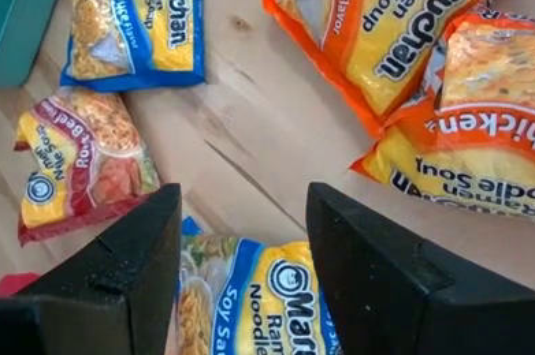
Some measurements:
1. If you cut out the blue-and-yellow noodle packet at (137,45) and the orange noodle packet at (517,139) and pasted them in a row keeping their left-to-right order, which would be leftmost, the orange noodle packet at (517,139) or the blue-and-yellow noodle packet at (137,45)?
the blue-and-yellow noodle packet
2. For someone standing in front of the camera and facing it, is the orange noodle packet at (517,139) to their left or right?
left
3. Someone ordered these by distance from the lens, farthest first: the blue-and-yellow noodle packet at (137,45), then the orange noodle packet at (517,139). Is that correct or wrong?
correct
4. If you slide a card upward over the picture from the bottom, which of the orange noodle packet at (517,139) or the blue-and-yellow noodle packet at (137,45) disappears later?
the blue-and-yellow noodle packet
